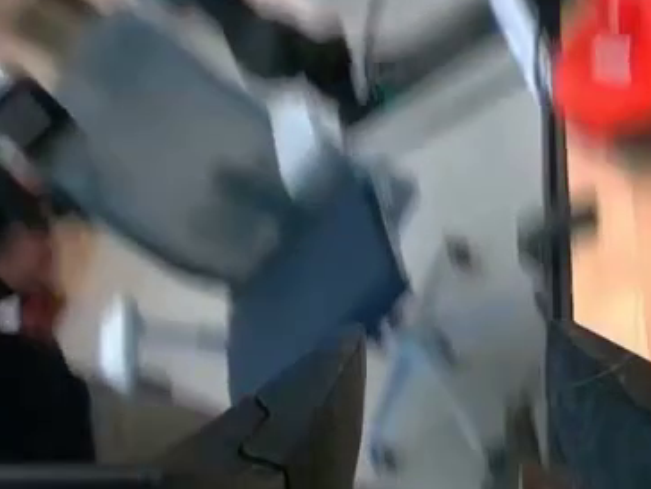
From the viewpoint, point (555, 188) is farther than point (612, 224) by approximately 53 mm.
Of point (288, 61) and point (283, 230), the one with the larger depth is point (283, 230).
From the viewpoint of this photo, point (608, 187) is 365 mm away.
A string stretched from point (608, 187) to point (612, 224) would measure 30 mm.
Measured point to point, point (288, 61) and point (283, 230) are 876 mm apart.
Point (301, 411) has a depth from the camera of 70 mm.
